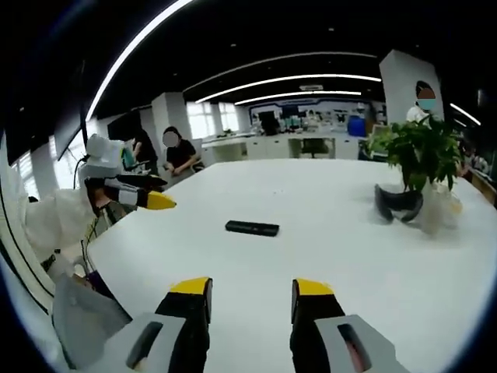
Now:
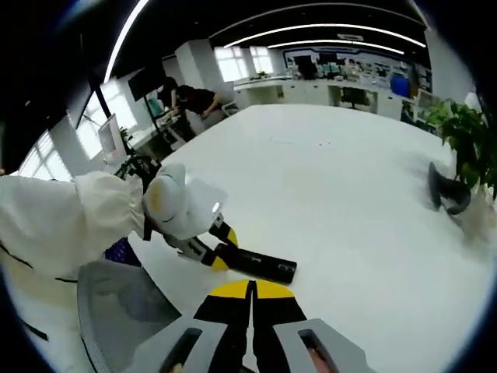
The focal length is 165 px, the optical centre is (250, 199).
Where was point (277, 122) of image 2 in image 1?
[238, 177]
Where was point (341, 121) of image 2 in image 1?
[296, 170]
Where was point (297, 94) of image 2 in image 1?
[259, 151]
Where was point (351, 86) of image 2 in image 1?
[310, 136]
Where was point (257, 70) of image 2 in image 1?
[224, 127]
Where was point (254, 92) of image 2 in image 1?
[220, 149]
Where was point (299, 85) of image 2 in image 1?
[261, 141]
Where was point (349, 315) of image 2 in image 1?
hidden
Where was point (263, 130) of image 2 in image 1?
[225, 184]
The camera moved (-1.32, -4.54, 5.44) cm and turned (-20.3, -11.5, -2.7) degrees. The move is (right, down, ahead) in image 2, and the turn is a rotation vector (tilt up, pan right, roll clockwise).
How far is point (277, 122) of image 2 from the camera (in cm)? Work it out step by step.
Match in image 1: (238, 177)
Lens distortion: too large to triangulate
Depth by eye ≈ 71.2 cm
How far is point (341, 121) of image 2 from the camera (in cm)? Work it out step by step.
Match in image 1: (296, 170)
Lens distortion: too large to triangulate
Depth by eye ≈ 60.8 cm
